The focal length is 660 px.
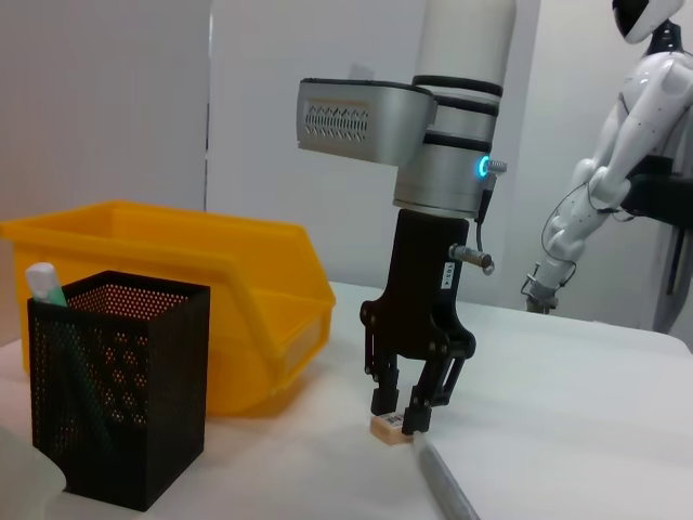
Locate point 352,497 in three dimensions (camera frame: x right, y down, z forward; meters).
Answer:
(0.008, 0.138, 0.391)

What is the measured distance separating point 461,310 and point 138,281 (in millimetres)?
455

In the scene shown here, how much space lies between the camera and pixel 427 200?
1.287 ft

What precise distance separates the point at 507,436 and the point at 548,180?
7.237 feet

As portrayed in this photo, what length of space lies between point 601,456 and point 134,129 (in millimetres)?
552

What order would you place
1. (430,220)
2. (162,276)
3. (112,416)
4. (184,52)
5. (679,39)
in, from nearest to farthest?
(112,416) < (430,220) < (162,276) < (184,52) < (679,39)

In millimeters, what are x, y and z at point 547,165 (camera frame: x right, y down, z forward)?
(792, -372, 2523)

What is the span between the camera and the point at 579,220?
191.6cm

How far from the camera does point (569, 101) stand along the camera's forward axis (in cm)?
246.2

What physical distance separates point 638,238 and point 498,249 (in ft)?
6.009

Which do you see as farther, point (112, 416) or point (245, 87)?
point (245, 87)

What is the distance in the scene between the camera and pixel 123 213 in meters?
0.595

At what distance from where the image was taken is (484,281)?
86.2 cm

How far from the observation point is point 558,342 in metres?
0.696

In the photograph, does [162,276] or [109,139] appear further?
[109,139]

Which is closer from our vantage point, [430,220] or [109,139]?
[430,220]

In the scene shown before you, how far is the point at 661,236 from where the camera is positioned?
2.025 meters

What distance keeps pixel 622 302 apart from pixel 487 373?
2.133 meters

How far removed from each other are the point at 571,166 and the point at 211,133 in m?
1.945

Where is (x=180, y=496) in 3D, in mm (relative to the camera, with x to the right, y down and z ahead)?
(-90, 133, 378)

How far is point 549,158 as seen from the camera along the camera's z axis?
8.257 feet

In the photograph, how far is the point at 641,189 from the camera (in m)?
1.901

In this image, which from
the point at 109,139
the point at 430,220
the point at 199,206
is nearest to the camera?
the point at 430,220
